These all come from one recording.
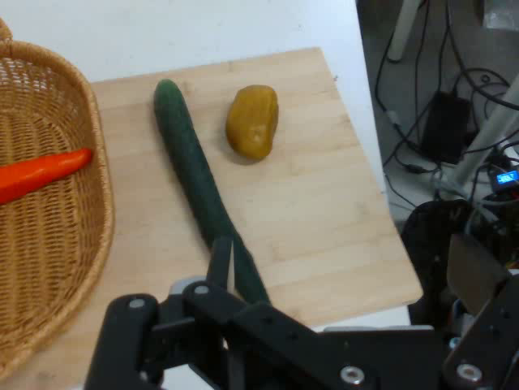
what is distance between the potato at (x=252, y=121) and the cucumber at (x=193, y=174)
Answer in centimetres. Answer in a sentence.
I'd say 8.9 cm.

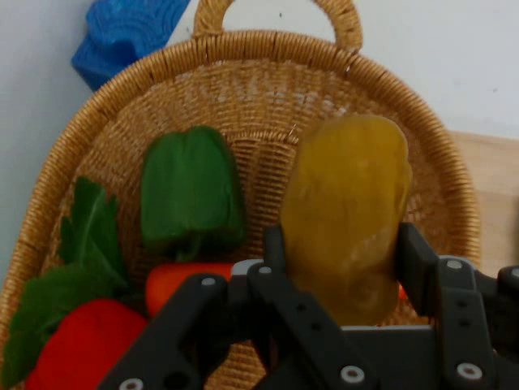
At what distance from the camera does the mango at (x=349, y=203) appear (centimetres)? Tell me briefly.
17.6 cm.

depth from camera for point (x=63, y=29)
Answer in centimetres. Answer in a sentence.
The depth is 53.9 cm.

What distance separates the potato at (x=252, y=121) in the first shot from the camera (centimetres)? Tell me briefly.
About 54.2 cm from the camera.

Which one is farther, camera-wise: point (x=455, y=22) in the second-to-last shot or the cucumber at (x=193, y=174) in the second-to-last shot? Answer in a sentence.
That would be point (x=455, y=22) in the second-to-last shot.

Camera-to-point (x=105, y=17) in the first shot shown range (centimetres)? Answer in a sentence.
It's about 69.7 cm away.

